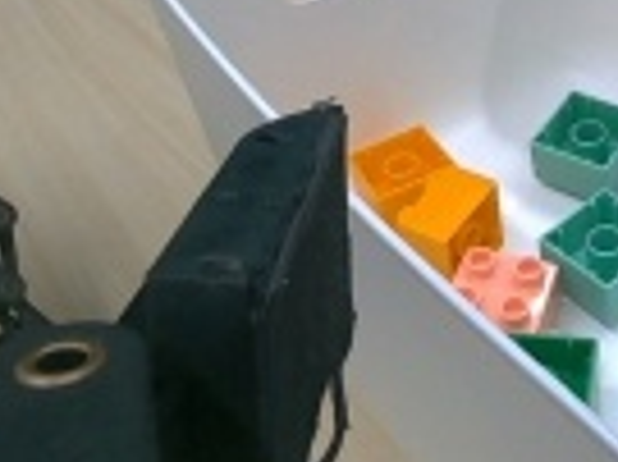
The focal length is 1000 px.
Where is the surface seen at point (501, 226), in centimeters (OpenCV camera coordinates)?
(6.6, -0.1, 33.9)

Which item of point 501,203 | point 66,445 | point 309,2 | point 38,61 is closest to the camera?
point 66,445

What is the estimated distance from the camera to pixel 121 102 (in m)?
0.462

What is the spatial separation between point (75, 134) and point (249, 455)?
1.293 ft

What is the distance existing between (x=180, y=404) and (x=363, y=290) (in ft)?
0.461

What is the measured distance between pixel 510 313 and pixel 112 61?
260mm

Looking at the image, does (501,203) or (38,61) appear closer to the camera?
(501,203)

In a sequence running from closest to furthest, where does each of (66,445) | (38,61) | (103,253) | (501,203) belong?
(66,445) → (501,203) → (103,253) → (38,61)

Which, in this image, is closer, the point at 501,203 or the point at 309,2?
the point at 309,2

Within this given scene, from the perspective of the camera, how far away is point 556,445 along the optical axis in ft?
0.516

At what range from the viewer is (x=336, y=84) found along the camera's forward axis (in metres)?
0.355

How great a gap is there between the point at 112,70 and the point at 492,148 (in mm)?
192

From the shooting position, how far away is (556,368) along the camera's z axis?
0.288 metres

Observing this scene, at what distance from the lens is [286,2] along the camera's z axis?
0.325m

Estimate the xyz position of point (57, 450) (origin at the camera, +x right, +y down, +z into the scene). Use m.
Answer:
(-0.014, 0.013, 0.063)

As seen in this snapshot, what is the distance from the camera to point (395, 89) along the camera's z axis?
1.214 feet

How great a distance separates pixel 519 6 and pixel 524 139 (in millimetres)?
52

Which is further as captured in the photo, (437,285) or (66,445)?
(437,285)

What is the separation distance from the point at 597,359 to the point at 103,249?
0.202 m

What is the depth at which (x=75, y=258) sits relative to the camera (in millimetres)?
401

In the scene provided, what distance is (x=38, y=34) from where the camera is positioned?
1.686 feet

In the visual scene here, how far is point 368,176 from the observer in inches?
14.30

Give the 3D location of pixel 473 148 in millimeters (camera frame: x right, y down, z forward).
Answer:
(65, -32, 385)
